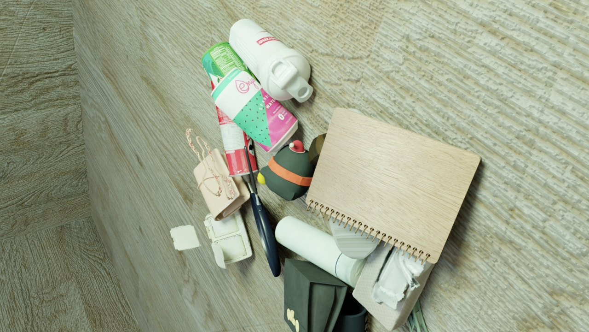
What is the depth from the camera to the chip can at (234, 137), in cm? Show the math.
Edge pixels: (217, 107), (232, 176)
True size across the line of sight ≈ 16.8 cm
Size in pixels = √((232 - 217)² + (176 - 107)²) = 71 px
Focal length ≈ 420 px
Depth = focal length × true size / size in pixels = 420 × 16.8 / 71 = 99.4 cm
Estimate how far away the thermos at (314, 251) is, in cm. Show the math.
Edge pixels: (278, 222), (361, 272)
True size across the line of sight ≈ 19.0 cm
Size in pixels = √((361 - 278)² + (272 - 222)²) = 97 px
Depth = focal length × true size / size in pixels = 420 × 19.0 / 97 = 82.3 cm
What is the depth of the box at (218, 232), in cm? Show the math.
Edge pixels: (175, 249), (245, 225)
True size across the line of sight ≈ 18.8 cm
Size in pixels = √((245 - 175)² + (249 - 225)²) = 74 px
Depth = focal length × true size / size in pixels = 420 × 18.8 / 74 = 106.7 cm
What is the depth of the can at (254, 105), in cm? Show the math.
Edge pixels: (221, 79), (286, 141)
True size across the line of sight ≈ 17.5 cm
Size in pixels = √((286 - 221)² + (141 - 79)²) = 90 px
Depth = focal length × true size / size in pixels = 420 × 17.5 / 90 = 81.7 cm
